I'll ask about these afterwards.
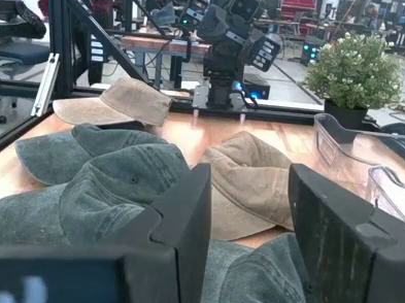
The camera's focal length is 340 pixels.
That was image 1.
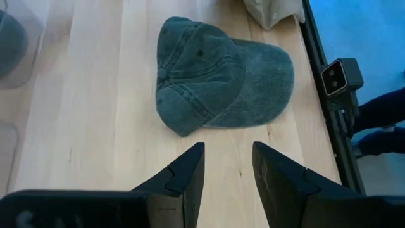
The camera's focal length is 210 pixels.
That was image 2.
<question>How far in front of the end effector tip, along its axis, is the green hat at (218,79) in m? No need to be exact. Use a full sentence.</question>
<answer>The approach-axis offset between the TCP and the green hat at (218,79) is 0.19 m.</answer>
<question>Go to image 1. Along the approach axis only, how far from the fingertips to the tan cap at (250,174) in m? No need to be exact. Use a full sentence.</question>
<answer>The fingertips would draw even with the tan cap at (250,174) after a forward move of 0.27 m.</answer>
